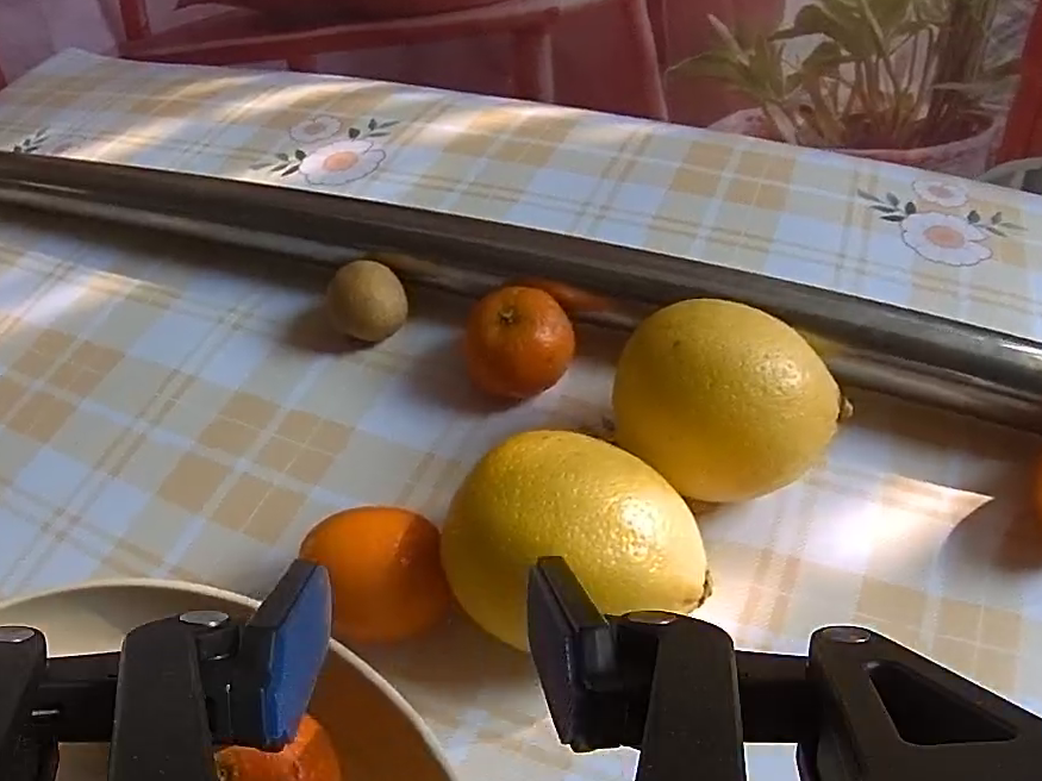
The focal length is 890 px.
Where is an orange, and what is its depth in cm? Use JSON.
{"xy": [380, 555], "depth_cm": 21.2}
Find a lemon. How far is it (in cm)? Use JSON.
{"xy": [551, 491], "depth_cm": 19.2}
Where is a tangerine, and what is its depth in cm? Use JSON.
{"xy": [518, 345], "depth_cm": 26.7}
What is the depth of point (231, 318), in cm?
33.0
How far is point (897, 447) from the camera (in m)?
0.242
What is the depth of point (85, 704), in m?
0.085
